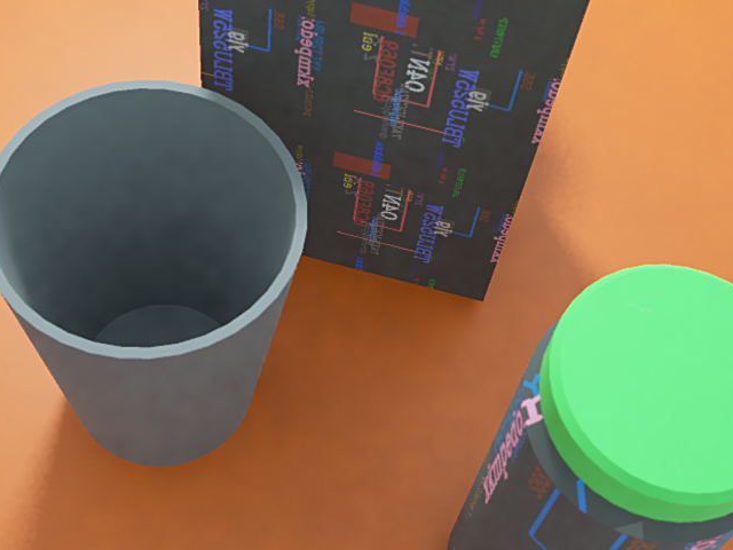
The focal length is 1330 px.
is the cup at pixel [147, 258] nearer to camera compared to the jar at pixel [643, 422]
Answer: no
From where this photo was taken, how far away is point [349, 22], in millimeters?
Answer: 361
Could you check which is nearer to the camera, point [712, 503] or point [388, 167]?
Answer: point [712, 503]
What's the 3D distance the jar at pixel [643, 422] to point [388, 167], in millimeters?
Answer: 153
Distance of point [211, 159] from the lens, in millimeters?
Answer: 392
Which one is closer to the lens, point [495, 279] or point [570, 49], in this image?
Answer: point [570, 49]
